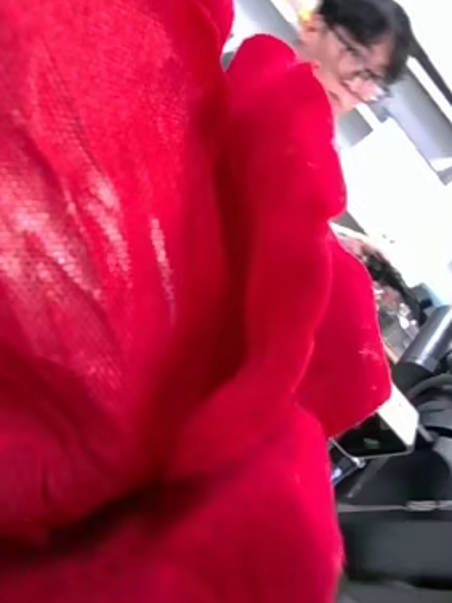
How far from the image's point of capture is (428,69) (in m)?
5.300

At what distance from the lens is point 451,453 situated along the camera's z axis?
0.334m

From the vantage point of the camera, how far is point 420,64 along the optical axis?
528.4cm

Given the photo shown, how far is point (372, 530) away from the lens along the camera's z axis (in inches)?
12.33

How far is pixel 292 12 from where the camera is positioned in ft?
17.419

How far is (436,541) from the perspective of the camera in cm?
29.2
